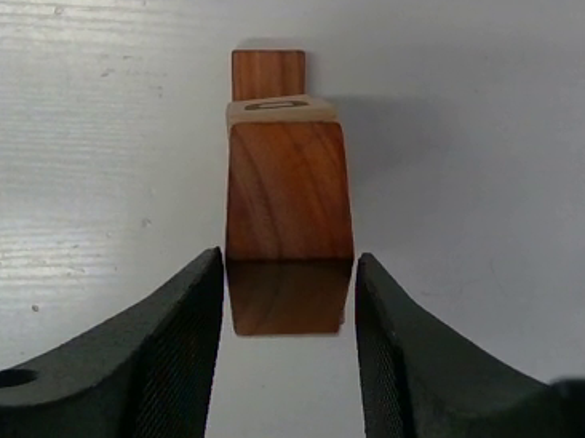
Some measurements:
Depth to the spot at column 408, row 191, please. No need to be exact. Spell it out.
Two hundred eighty-four millimetres.
What's the z-distance of the spot at column 59, row 59 from the camera? No need to be exact. Spell it out.
Two hundred fifty-eight millimetres.
Along the viewing direction, how far away is the spot at column 526, row 74? No need to be exact. Spell it out.
Two hundred seventy-five millimetres.
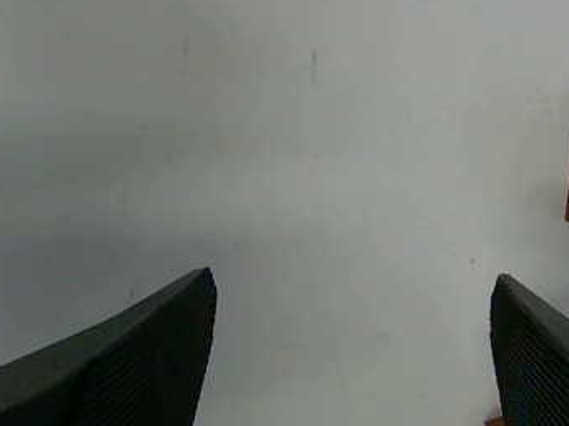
Depth to the spot at column 564, row 287, please. No need to be exact. Spell it out.
Four hundred forty-two millimetres.
What's the z-distance of the spot at column 313, row 102 from the camera? No need to be exact. Spell it out.
Three hundred seventeen millimetres.
Along the viewing direction, how far away is the spot at column 215, row 272? No need to be exact. Spell it out.
Three hundred four millimetres.
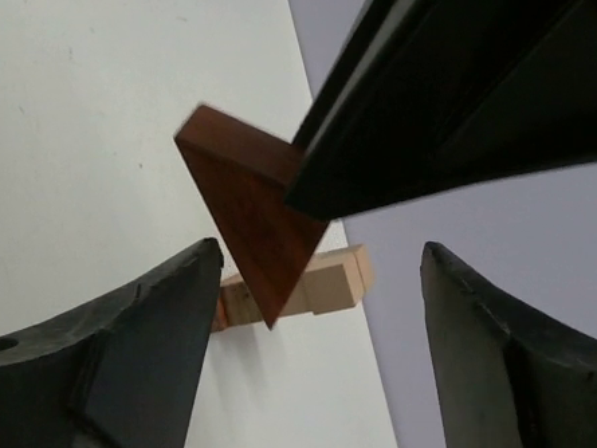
Depth to the spot at column 165, row 15, please. No need to be exact. Spell it out.
Four hundred twelve millimetres.
What's the z-distance of the spot at column 70, row 129 from the camera? No need to be exact. Spell it out.
Two hundred ninety-four millimetres.
Along the viewing direction, how far away is the spot at column 505, row 298? No need to be exact. Spell it out.
Ninety-seven millimetres.
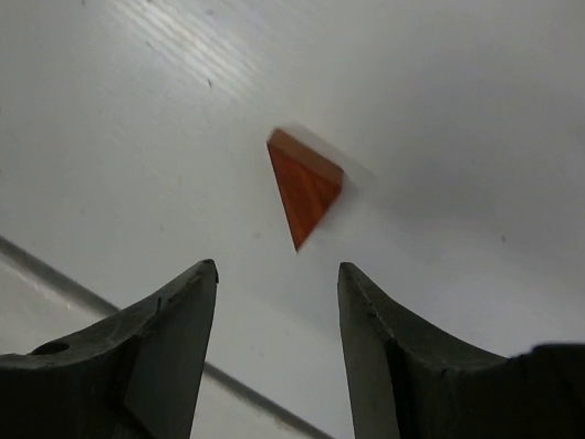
Depth to the spot at column 18, row 41, please. No need to be exact. Spell it out.
Two hundred twenty-two millimetres.
What's the z-distance of the spot at column 39, row 123 from the camera? No need to be exact. Spell it out.
Two hundred forty-two millimetres.
Along the viewing direction, how far away is the spot at column 480, row 19? No need to be exact. Spell it out.
One hundred ninety-one millimetres.
